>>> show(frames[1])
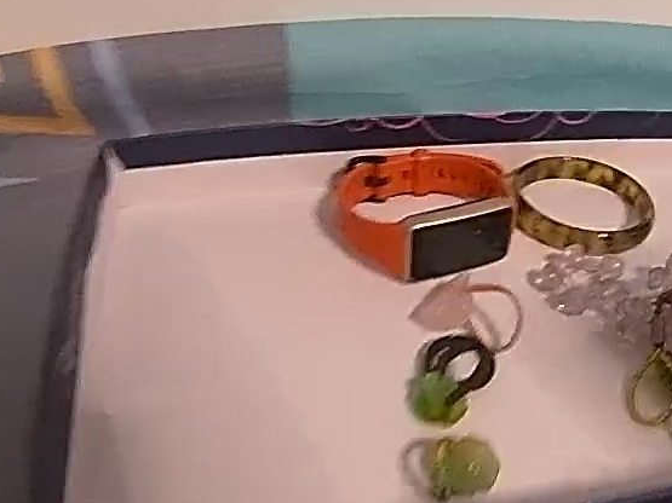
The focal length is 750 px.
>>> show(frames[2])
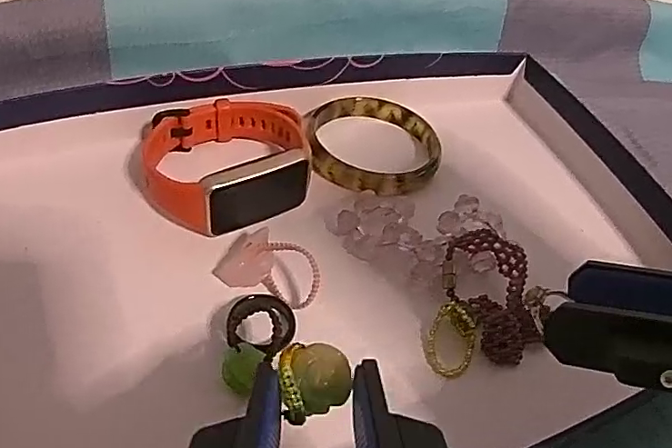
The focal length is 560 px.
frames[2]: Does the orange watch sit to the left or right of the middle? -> left
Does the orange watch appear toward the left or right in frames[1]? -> right
